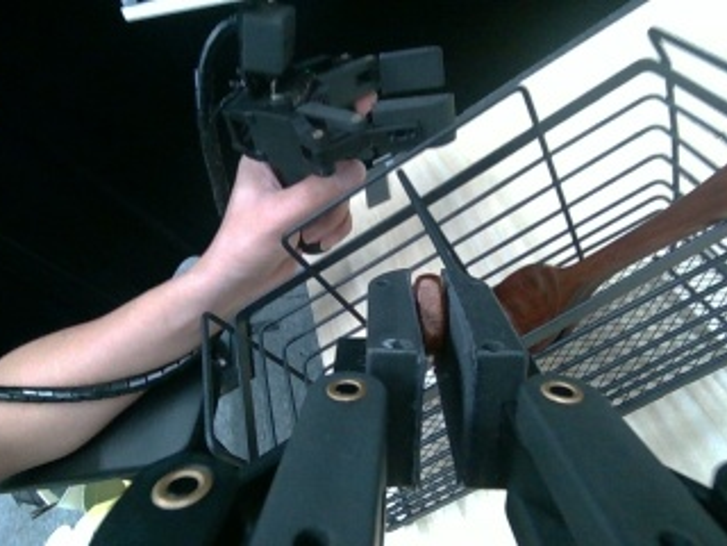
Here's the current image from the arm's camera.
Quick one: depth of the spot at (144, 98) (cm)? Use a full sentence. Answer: The spot at (144, 98) appears at a camera distance of 94.5 cm.
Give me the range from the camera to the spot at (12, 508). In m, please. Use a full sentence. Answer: The depth of the spot at (12, 508) is 1.400 m.
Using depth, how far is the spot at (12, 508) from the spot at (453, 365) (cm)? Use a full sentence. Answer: Measured point to point, the spot at (12, 508) and the spot at (453, 365) are 177.1 cm apart.
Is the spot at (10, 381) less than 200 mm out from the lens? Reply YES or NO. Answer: NO.
